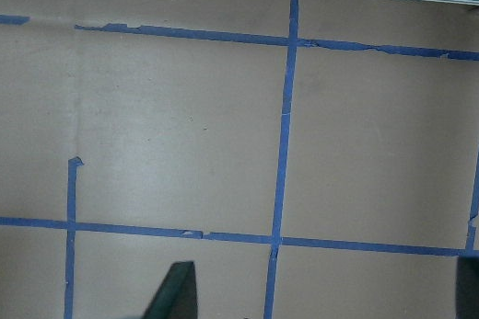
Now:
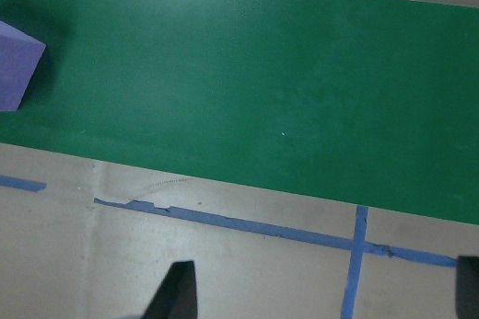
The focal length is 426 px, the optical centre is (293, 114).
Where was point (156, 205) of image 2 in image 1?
[128, 25]
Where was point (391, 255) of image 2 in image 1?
[317, 46]
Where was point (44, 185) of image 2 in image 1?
[28, 18]
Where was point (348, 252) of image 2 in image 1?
[285, 47]
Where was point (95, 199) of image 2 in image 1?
[75, 26]
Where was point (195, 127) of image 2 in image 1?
out of view
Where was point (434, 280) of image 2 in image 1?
[349, 61]
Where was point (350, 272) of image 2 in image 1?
[288, 62]
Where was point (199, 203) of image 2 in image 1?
[165, 21]
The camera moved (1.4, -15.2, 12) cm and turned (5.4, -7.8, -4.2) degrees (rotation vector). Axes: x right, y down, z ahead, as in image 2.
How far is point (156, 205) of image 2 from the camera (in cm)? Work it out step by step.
Match in image 1: (128, 25)
Lens distortion: small
Corrected for the turn = (128, 25) rotated by (-5.4, 7.8, 4.2) degrees = (199, 60)
Parallax in y = 60 - 205 = -145 px
Pixels from centre = 60 - 114 = -54 px
Depth = (focal length · move down - pixels from centre · move ahead) / parallax = (426 · (-15.2) - (-54) · 12) / (-145) = (-6475.2 - (-648)) / (-145) = -5827.2 / (-145) = 40.2 cm
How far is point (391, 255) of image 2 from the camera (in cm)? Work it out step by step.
Match in image 1: (317, 46)
Lens distortion: small
Corrected for the turn = (317, 46) rotated by (-5.4, 7.8, 4.2) degrees = (379, 90)
Parallax in y = 90 - 255 = -165 px
Pixels from centre = 90 - 114 = -24 px
Depth = (focal length · move down - pixels from centre · move ahead) / parallax = (426 · (-15.2) - (-24) · 12) / (-165) = (-6475.2 - (-288)) / (-165) = -6187.2 / (-165) = 37.5 cm
